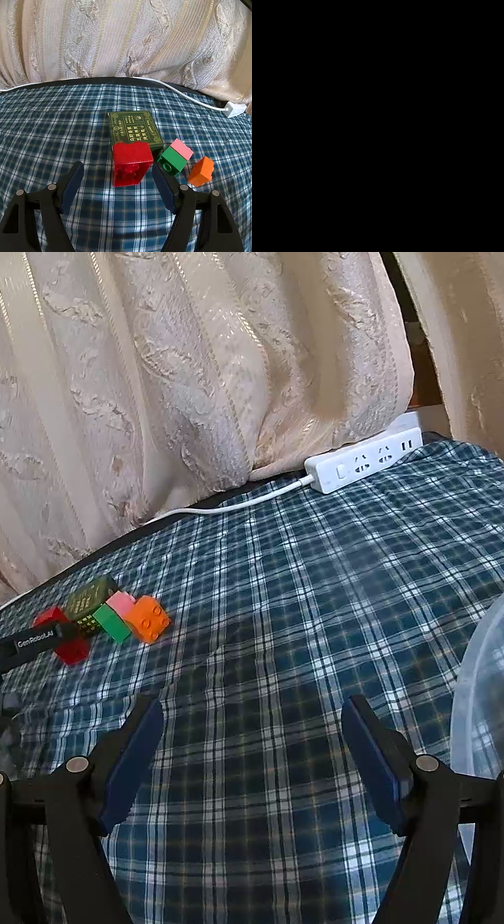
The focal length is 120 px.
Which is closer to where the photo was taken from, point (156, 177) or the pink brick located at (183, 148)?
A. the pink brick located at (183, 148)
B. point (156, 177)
B.
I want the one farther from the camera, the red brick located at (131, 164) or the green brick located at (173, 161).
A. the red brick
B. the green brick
B.
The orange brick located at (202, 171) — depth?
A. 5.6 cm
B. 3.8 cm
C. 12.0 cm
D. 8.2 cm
C.
